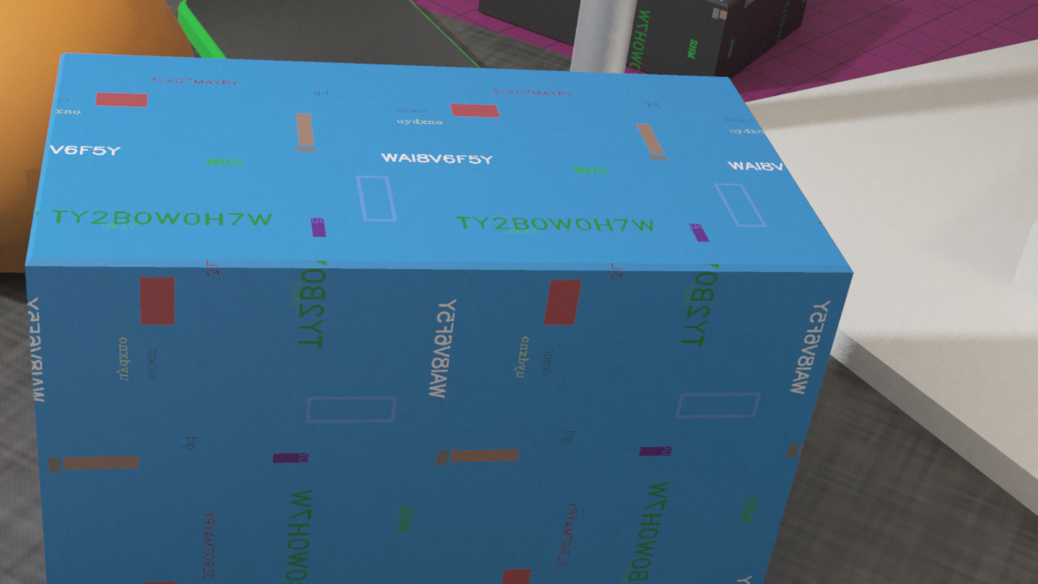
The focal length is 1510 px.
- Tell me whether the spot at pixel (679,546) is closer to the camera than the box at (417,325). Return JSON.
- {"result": false}
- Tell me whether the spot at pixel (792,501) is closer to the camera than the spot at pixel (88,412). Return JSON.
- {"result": false}
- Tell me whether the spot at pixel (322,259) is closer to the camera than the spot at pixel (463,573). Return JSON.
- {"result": true}
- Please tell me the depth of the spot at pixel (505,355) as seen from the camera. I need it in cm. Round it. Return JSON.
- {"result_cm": 22}
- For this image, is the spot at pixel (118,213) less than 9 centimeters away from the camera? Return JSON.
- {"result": false}
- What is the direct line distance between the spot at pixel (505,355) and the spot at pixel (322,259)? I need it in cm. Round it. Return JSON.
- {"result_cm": 3}
